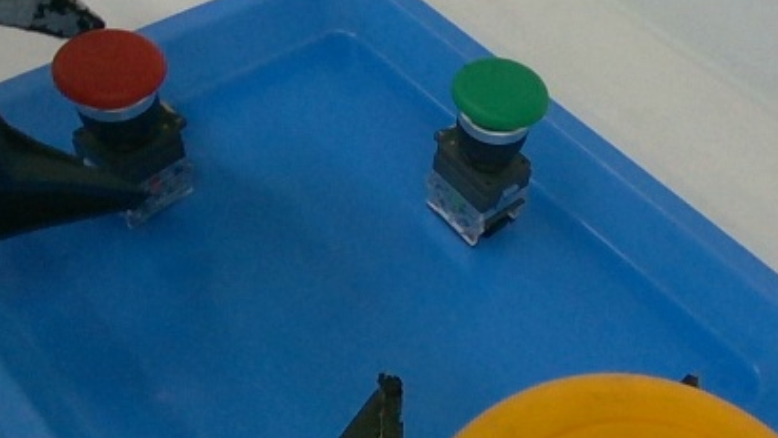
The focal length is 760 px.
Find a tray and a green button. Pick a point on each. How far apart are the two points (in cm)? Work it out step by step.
Tray: at (164, 374), depth ≈ 28.1 cm
Green button: at (501, 94), depth ≈ 29.1 cm
Gap across the image ≈ 16.4 cm
Depth gap = 29.1 - 28.1 = 1.0 cm
Total distance = sqrt(gap across the image^2 + depth gap^2) = sqrt(16.4^2 + 1.0^2) = 16.4 cm
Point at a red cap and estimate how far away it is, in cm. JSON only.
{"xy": [109, 69], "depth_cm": 26.9}
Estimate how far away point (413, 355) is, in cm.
30.2
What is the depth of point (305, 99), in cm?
38.0
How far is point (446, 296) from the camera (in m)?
0.321
